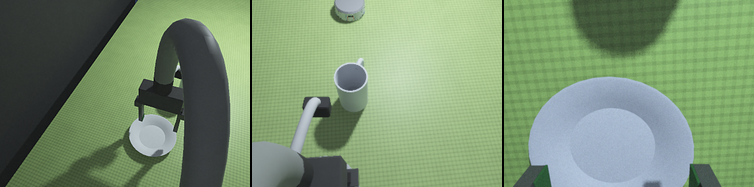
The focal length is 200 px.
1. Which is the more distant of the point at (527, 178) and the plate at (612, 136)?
plate at (612, 136)
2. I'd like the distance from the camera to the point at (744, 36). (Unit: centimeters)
17.0
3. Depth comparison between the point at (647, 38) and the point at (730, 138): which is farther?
point at (730, 138)
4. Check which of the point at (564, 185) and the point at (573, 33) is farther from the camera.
point at (564, 185)
